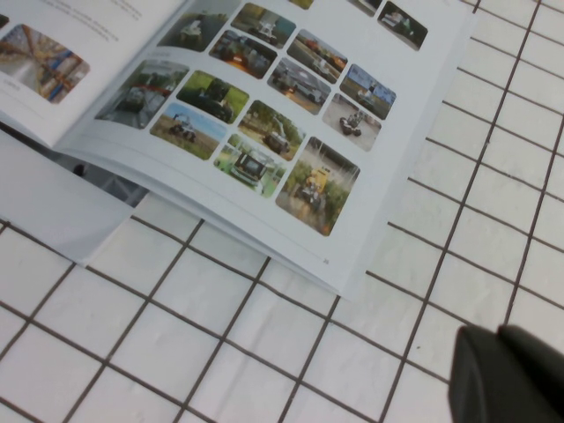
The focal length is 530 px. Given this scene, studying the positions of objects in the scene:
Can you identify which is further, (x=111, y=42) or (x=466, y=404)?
(x=111, y=42)

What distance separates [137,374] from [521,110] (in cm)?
33.2

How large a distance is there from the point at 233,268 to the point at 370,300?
84mm

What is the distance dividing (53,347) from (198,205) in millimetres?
108

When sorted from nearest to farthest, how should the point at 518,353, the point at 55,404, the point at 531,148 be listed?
the point at 518,353 → the point at 55,404 → the point at 531,148

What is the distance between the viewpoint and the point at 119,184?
0.33m

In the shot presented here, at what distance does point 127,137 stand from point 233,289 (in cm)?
11.0

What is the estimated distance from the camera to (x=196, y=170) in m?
0.32

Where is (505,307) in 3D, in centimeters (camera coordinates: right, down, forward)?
(13.9, 5.2, 33.3)

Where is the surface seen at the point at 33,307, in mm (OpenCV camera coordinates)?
(-133, 45, 290)

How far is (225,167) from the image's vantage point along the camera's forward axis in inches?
12.62

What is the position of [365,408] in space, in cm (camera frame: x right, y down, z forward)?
(4.7, 10.2, 29.4)

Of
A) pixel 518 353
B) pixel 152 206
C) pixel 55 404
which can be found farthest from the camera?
pixel 152 206

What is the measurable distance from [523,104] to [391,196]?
0.15m

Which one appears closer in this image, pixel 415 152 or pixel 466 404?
pixel 466 404

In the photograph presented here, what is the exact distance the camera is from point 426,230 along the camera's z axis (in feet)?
1.15

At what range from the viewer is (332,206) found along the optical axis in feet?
1.11

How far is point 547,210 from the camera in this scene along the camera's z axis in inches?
14.61

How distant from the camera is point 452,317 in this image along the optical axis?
32.5 centimetres

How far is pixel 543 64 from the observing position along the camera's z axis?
437 millimetres

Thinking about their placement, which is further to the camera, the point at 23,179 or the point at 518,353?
the point at 23,179

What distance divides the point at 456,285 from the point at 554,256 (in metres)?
0.08

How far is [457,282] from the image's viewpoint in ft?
1.10
